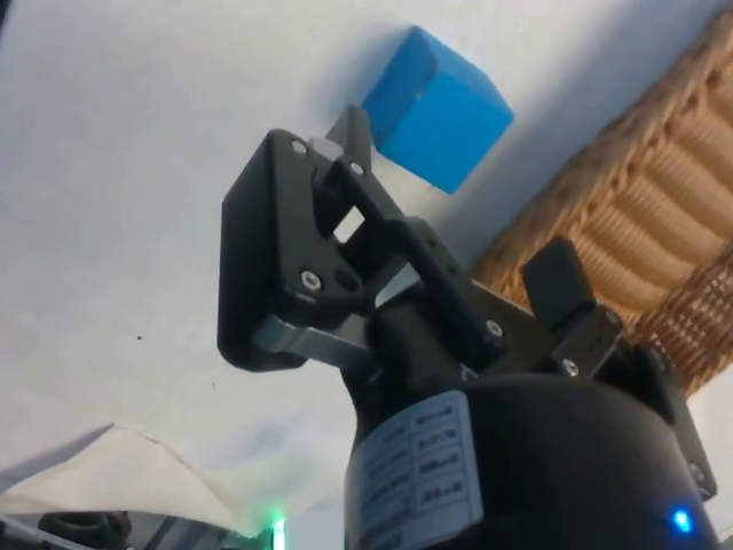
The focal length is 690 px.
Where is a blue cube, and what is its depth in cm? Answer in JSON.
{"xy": [441, 109], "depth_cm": 32.3}
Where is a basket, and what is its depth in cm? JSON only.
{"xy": [641, 229], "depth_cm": 43.6}
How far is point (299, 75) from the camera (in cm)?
35.4
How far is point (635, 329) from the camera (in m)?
0.496
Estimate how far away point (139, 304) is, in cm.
43.3
